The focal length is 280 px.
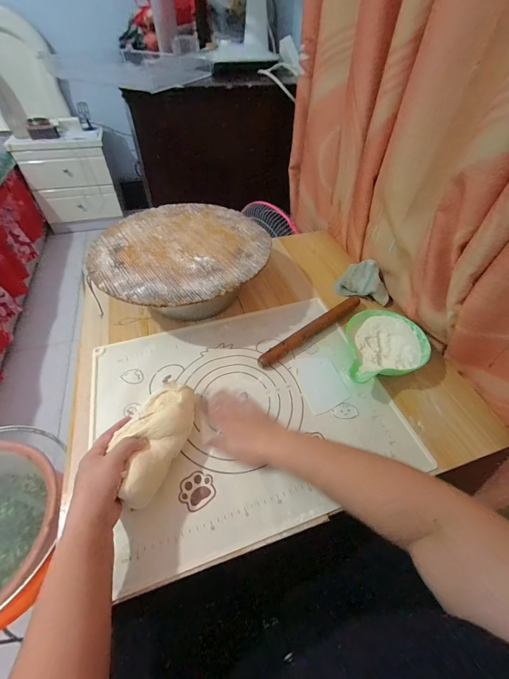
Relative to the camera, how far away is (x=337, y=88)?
63.8cm

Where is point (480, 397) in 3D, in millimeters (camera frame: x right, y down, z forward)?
(410, 106, 510)

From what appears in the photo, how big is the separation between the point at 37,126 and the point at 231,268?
1775 mm

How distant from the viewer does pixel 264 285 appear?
70.0cm

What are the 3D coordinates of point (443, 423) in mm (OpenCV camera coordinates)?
(322, 144, 480)

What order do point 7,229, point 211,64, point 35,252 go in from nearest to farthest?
point 211,64
point 7,229
point 35,252

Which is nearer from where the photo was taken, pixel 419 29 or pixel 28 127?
pixel 419 29

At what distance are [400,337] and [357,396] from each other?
15.1cm

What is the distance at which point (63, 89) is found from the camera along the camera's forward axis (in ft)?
5.14

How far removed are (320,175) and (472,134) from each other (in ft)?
1.60

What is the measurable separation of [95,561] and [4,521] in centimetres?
38.7

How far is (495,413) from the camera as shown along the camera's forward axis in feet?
1.62

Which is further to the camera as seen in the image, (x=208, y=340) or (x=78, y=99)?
(x=78, y=99)

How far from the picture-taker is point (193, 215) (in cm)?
66.8

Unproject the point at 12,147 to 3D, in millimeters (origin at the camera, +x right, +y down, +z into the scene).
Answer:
(-1241, -982, 1440)

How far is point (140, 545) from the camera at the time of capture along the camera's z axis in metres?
0.36

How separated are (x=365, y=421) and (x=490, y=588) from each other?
0.829ft

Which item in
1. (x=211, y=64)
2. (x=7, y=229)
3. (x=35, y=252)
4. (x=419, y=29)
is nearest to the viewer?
(x=419, y=29)

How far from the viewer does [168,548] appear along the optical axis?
360 mm

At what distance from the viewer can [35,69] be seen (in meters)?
1.50

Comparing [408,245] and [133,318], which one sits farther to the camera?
[133,318]

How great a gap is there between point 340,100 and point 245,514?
2.787 ft

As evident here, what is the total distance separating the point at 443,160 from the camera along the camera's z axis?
43.8 centimetres
